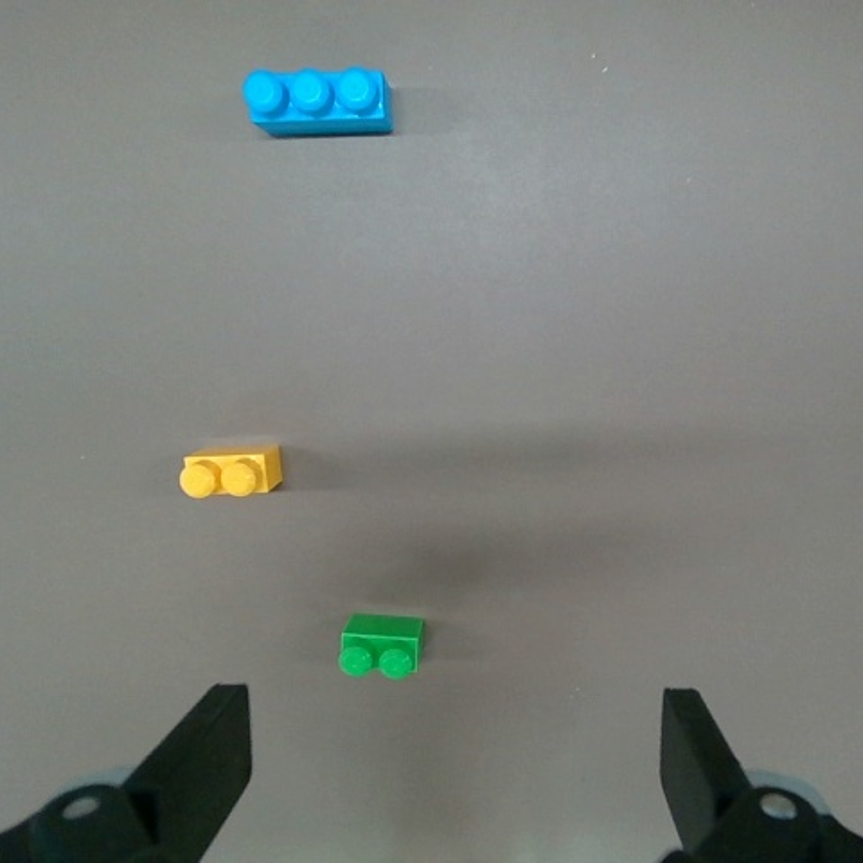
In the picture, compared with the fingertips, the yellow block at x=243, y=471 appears higher.
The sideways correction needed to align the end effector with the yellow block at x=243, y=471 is 18.6 cm left.
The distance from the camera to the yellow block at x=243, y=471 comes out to 52.4 cm.
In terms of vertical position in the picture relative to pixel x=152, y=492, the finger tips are further down.
